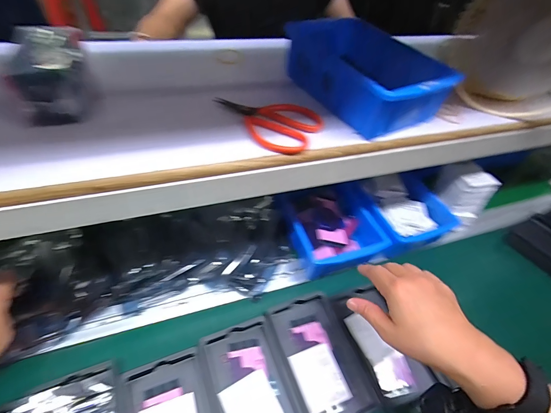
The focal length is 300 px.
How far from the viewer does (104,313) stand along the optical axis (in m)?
0.413

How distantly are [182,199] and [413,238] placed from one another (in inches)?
16.99

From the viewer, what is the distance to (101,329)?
405mm

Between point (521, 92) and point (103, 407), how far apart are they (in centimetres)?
70.0

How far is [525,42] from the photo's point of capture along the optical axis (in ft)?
1.418

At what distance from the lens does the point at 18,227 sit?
0.418 m

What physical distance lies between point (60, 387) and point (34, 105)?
307 mm

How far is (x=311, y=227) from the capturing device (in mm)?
497

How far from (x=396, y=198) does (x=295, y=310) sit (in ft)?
0.952

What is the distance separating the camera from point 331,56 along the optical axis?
357 millimetres

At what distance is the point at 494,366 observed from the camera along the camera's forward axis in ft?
0.877

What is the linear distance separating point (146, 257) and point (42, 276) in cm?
12.5

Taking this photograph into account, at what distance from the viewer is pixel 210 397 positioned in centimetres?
35.7

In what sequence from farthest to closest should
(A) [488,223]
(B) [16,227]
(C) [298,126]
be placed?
1. (A) [488,223]
2. (B) [16,227]
3. (C) [298,126]

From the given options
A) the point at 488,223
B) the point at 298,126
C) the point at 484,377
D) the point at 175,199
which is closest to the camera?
the point at 484,377

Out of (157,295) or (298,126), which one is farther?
(157,295)

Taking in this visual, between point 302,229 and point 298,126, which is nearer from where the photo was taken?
point 298,126

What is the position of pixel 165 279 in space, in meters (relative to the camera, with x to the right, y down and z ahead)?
(-0.159, 0.106, 0.438)

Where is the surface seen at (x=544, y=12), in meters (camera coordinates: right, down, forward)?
(0.352, -0.254, 0.399)

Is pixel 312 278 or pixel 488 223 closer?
pixel 312 278

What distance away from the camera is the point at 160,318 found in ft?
1.422

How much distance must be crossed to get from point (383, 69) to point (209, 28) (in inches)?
26.67

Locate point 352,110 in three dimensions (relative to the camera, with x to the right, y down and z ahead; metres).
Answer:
(0.090, -0.113, 0.357)
